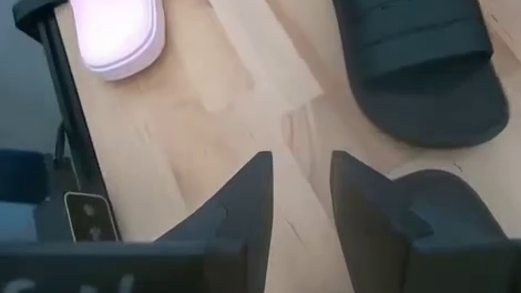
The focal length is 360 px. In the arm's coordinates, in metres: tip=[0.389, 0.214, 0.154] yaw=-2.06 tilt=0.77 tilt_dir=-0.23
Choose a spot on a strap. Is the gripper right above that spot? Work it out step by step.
Strap: pixel (416, 20)
Going straight down, the gripper lands at: (343, 209)
Error right in the image: about 0.062 m
Error up in the image: about 0.119 m
Image right, in the arm's axes = (cos(yaw), sin(yaw)) = (cos(-2.06), sin(-2.06)) = (-0.470, -0.883)
Image up, in the arm's axes = (-sin(yaw), cos(yaw)) = (0.883, -0.470)
Move = error right * image right + error up * image up = 0.062 * (-0.470, -0.883) + 0.119 * (0.883, -0.470) = (0.076, -0.111) m
New position = tip + move = (0.389, 0.214) + (0.076, -0.111) = (0.465, 0.103) m
Distance to move = sqrt(0.076^2 + (-0.111)^2) = 0.135 m
Lined up (within 0.02 m)? 0.135 >= 0.02, so no
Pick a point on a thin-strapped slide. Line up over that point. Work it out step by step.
Thin-strapped slide: pixel (424, 81)
Going straight down, the gripper lands at: (343, 209)
Error right in the image: about 0.065 m
Error up in the image: about 0.084 m
Image right, in the arm's axes = (cos(yaw), sin(yaw)) = (cos(-2.06), sin(-2.06)) = (-0.470, -0.883)
Image up, in the arm's axes = (-sin(yaw), cos(yaw)) = (0.883, -0.470)
Move = error right * image right + error up * image up = 0.065 * (-0.470, -0.883) + 0.084 * (0.883, -0.470) = (0.044, -0.097) m
New position = tip + move = (0.389, 0.214) + (0.044, -0.097) = (0.433, 0.117) m
Distance to move = sqrt(0.044^2 + (-0.097)^2) = 0.107 m
Lined up before moving (within 0.02 m)? 0.107 >= 0.02, so no
